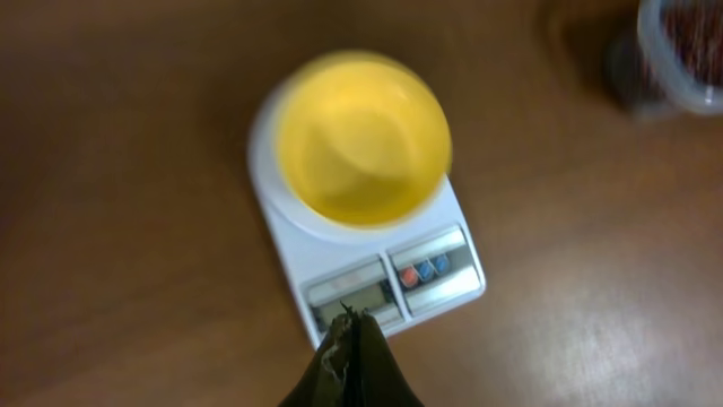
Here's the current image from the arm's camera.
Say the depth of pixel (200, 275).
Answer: 29.9 centimeters or so.
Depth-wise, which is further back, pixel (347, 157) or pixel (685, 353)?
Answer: I'd go with pixel (685, 353).
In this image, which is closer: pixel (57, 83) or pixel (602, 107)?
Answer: Looks like pixel (57, 83).
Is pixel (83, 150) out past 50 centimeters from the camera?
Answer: no
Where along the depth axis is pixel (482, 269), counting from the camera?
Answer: It's roughly 33.0 centimeters from the lens.
